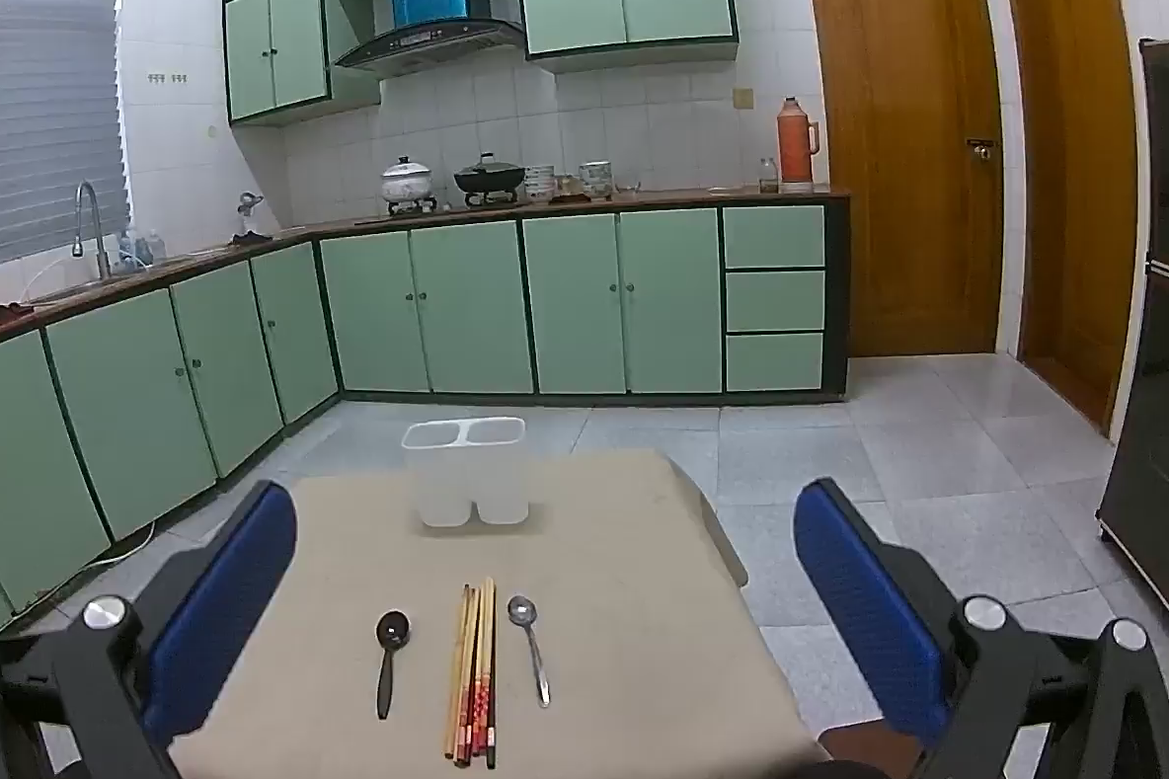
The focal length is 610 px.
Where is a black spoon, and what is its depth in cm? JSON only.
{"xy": [393, 628], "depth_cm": 55.8}
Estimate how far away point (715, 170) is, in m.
2.48
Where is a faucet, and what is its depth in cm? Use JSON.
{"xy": [80, 182], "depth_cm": 180.4}
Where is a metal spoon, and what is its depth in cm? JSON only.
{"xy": [519, 610], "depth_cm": 58.3}
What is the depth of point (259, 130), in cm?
283.2
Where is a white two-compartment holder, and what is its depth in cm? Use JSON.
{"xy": [458, 463], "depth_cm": 72.2}
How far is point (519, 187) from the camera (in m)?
2.52
